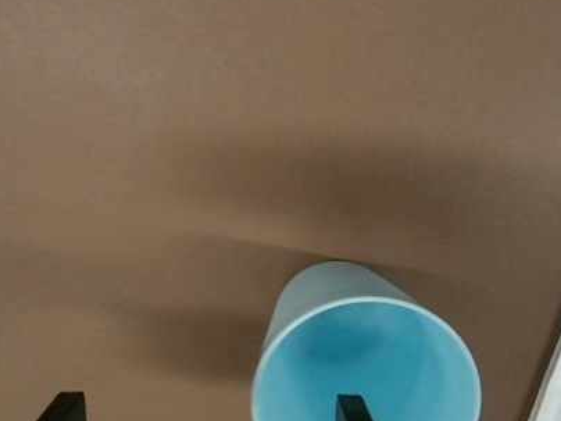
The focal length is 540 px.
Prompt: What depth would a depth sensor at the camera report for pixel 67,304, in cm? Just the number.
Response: 25.2

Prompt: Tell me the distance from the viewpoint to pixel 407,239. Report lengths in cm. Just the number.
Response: 25.7

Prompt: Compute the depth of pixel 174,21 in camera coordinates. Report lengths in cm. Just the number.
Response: 23.4

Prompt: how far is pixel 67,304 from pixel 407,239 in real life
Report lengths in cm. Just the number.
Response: 16.6

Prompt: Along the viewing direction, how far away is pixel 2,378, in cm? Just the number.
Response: 25.7

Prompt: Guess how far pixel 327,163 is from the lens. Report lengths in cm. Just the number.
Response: 24.9

